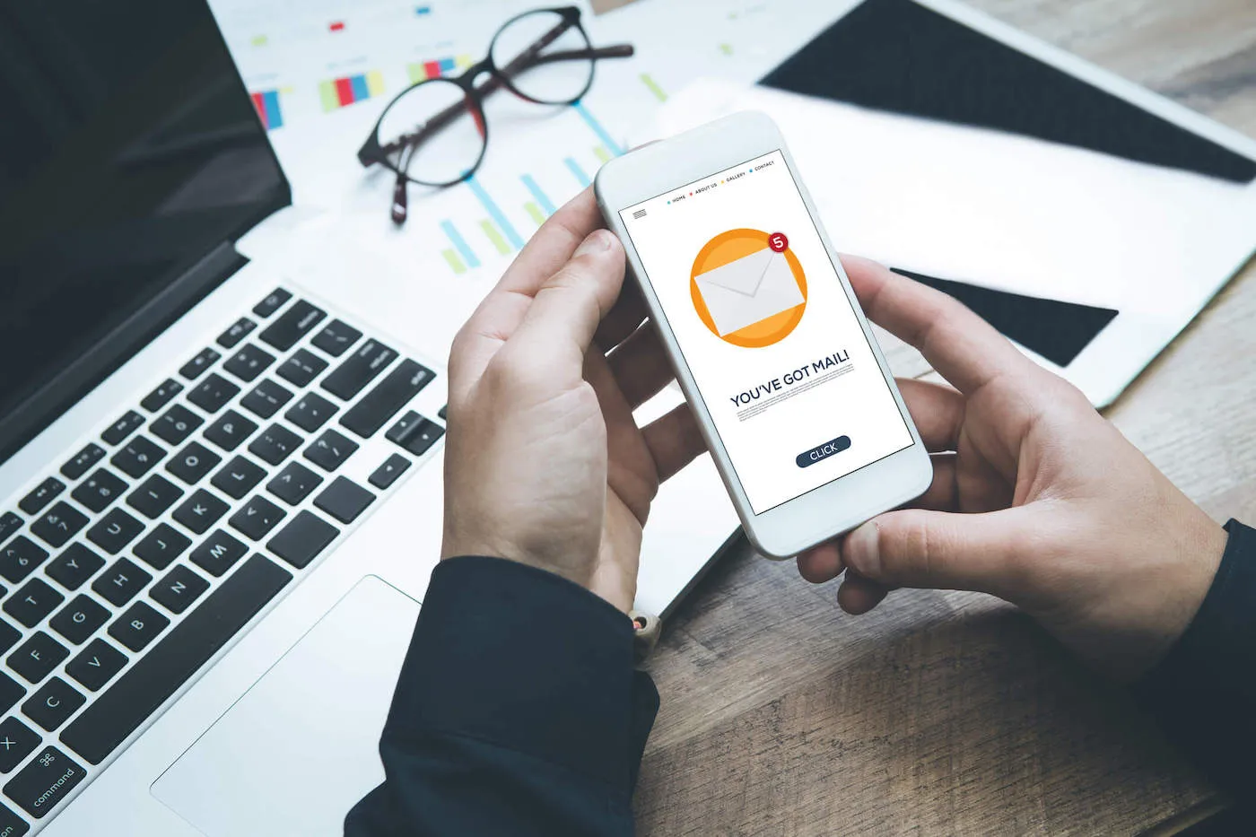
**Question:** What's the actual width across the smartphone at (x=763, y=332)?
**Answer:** About 6.3 cm across.

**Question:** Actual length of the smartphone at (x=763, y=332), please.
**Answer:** I'd put the smartphone at (x=763, y=332) at 14.0 cm.

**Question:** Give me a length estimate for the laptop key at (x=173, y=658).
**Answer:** That's around 8.7 cm.

